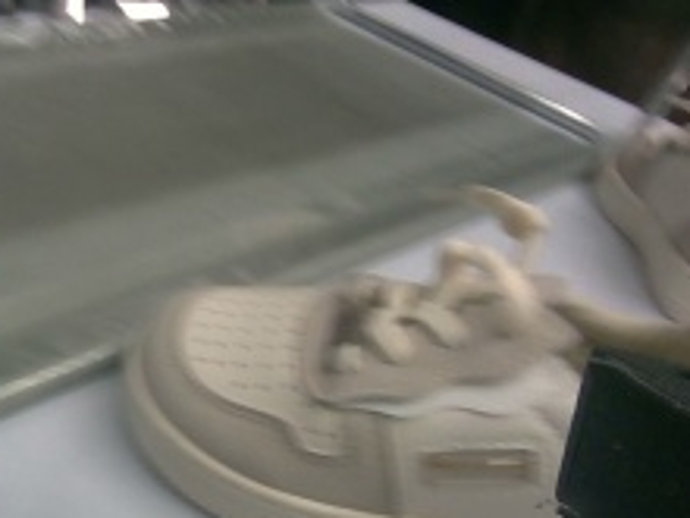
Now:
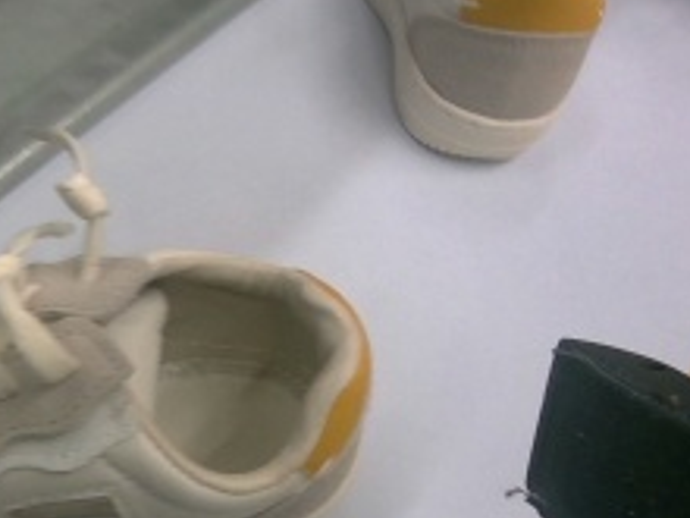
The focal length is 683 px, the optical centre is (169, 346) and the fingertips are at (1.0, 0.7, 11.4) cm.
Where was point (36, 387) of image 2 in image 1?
[489, 337]
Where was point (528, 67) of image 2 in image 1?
out of view
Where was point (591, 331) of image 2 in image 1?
out of view
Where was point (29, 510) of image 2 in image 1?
[445, 456]
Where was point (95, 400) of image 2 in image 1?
[536, 358]
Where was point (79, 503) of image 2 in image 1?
[497, 457]
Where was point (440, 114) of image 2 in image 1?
out of view
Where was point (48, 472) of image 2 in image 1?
[481, 415]
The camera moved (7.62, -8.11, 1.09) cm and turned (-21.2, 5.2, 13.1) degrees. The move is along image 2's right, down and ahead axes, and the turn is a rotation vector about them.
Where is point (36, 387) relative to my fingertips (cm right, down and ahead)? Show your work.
Same point in image 1: (489, 337)
Lens distortion: small
Corrected for the turn = (489, 337) rotated by (21.2, -5.2, -13.1) degrees = (402, 6)
Parallax in y = 6 - 387 = -381 px
Pixels from centre = 6 - 346 = -340 px
Depth = (focal length * move down - pixels from centre * move ahead) / parallax = (683 * (-8.11) - (-340) * 1.09) / (-381) = (-5539.13 - (-370.6)) / (-381) = -5168.53 / (-381) = 13.6 cm
Right of the camera = (x - centre x) * depth / focal length = (36 - 169) * 13.6 / 683 = -2.6 cm
Down from the camera = (y - centre y) * depth / focal length = (387 - 346) * 13.6 / 683 = 0.8 cm
From the fingertips = (right, down, depth) - fingertips = (-2.6, 0.8, 13.6) - (1.0, 0.7, 11.4) = (-3.6, 0.1, 2.2) cm
Between the fingers? no
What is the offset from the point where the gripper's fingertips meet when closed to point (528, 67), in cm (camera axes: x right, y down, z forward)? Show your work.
Same point in image 1: out of view, so can't triangulate
Depth: about 22.8 cm
Right of the camera = (x - centre x) * depth / focal length = (528 - 169) * 22.8 / 683 = 12.0 cm
Down from the camera = (y - centre y) * depth / focal length = (67 - 346) * 22.8 / 683 = -9.3 cm
From the fingertips = (right, down, depth) - fingertips = (12.0, -9.3, 22.8) - (1.0, 0.7, 11.4) = (11.0, -10.0, 11.4) cm
Between the fingers? no
